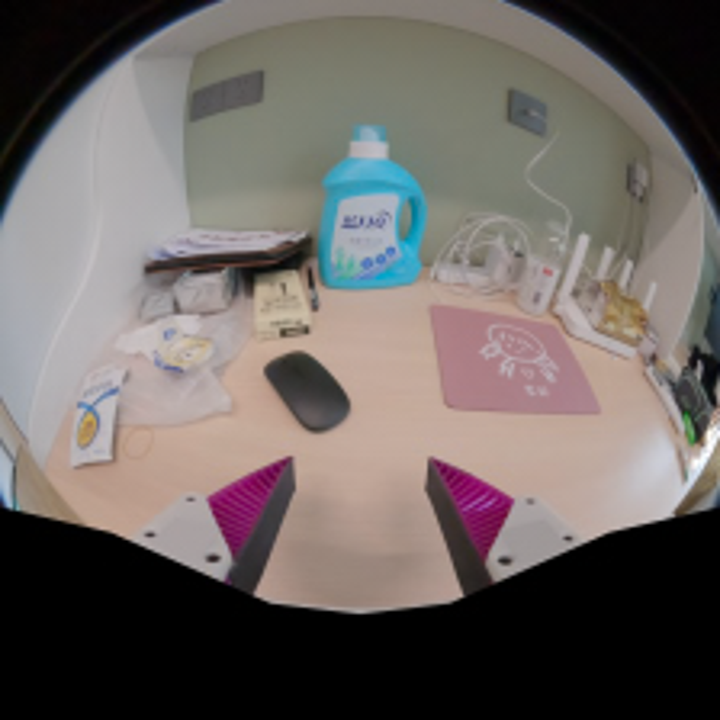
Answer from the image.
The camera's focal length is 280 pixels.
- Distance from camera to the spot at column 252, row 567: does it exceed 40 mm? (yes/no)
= yes
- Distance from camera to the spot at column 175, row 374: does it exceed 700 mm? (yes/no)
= no
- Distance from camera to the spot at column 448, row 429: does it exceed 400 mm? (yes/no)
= no
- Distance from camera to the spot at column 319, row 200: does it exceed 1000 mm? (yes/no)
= no
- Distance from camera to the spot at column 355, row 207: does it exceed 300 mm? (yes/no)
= yes
